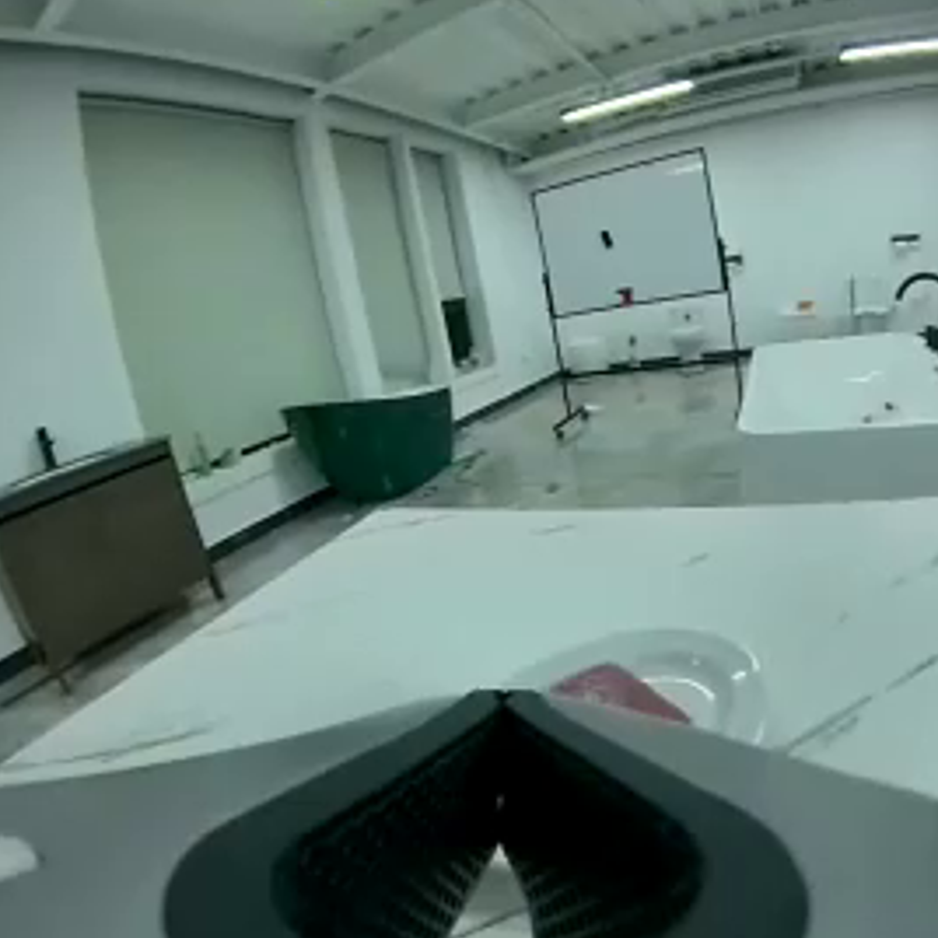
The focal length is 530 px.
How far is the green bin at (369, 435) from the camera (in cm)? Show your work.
True size ≈ 97.2 cm
Edge pixels: (304, 458), (453, 438)
Size in the image = √((453 - 304)² + (458 - 438)²) = 150 px
Distance = focal length · true size / size in the image = 530 · 97.2 / 150 = 343.4 cm
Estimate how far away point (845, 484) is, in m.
1.288
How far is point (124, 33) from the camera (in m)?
2.037
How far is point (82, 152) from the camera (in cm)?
200.2
